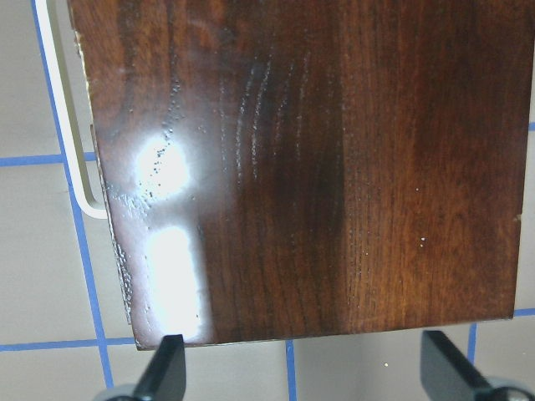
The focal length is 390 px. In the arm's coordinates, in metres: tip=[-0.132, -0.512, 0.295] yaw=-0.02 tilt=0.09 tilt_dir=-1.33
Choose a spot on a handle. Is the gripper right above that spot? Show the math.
Handle: pixel (47, 17)
Where the gripper would land: (286, 261)
Error right in the image ≈ -0.157 m
Error up in the image ≈ 0.162 m
Image right, in the arm's axes = (cos(yaw), sin(yaw)) = (cos(-0.02), sin(-0.02)) = (1.000, -0.020)
Image up, in the arm's axes = (-sin(yaw), cos(yaw)) = (0.020, 1.000)
Move = error right × image right + error up × image up = -0.157 × (1.000, -0.020) + 0.162 × (0.020, 1.000) = (-0.154, 0.165) m
New position = tip + move = (-0.132, -0.512) + (-0.154, 0.165) = (-0.286, -0.347) m
Length of the move = √((-0.154)² + 0.165²) = 0.226 m
Lined up (within 0.02 m)? 0.226 ≥ 0.02, so no
